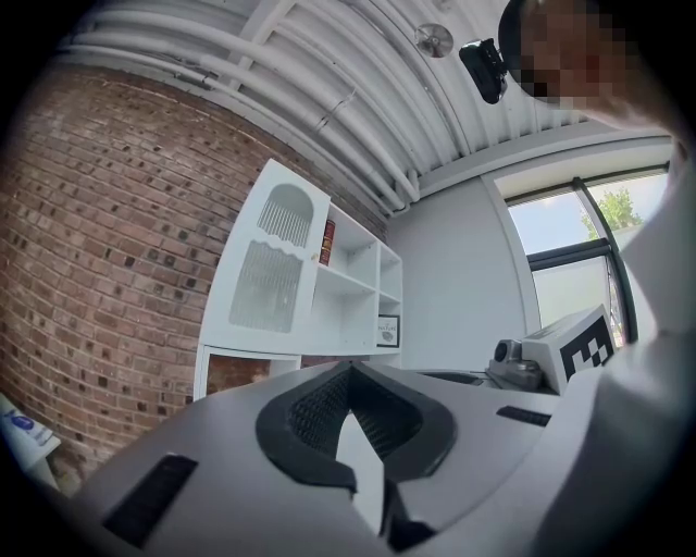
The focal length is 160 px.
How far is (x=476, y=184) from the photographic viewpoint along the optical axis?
1.138 meters

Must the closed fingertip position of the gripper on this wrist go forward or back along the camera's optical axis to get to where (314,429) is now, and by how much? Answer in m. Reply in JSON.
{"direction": "back", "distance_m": 0.044}

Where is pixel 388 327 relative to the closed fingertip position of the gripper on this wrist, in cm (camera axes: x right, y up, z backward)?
(24.9, -25.7, -88.2)

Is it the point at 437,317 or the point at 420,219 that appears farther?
the point at 420,219

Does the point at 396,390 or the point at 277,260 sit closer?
the point at 396,390

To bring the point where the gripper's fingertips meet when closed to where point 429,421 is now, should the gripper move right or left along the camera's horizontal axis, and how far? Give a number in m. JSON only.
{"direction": "right", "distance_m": 0.022}

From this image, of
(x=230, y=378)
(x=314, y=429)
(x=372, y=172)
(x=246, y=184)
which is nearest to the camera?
(x=314, y=429)

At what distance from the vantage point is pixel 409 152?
124.5 centimetres

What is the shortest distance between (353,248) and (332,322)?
0.481 m

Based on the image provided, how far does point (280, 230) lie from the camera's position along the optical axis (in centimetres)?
50.8

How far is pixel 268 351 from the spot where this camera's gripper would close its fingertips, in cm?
41.4

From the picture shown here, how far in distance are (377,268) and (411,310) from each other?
0.635 meters

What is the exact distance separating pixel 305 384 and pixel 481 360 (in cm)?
128.3

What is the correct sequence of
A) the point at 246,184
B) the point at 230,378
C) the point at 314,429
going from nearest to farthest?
the point at 314,429 < the point at 230,378 < the point at 246,184

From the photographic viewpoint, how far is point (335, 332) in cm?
90.3

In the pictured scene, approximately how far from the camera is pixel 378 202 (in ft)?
4.653

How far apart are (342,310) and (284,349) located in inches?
21.26

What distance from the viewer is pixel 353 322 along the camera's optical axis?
88.9 cm

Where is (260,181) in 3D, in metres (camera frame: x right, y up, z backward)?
(-0.297, 0.333, -0.472)

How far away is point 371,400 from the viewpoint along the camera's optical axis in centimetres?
7.9

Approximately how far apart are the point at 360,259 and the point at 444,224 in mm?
907

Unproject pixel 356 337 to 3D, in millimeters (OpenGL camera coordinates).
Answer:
(44, -317, -850)

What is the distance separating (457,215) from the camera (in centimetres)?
122.6

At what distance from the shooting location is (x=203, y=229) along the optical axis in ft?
1.865

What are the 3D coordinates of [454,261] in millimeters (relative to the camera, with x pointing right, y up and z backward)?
(839, 136, -1165)

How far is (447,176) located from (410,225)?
1.954ft

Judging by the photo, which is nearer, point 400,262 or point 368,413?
point 368,413
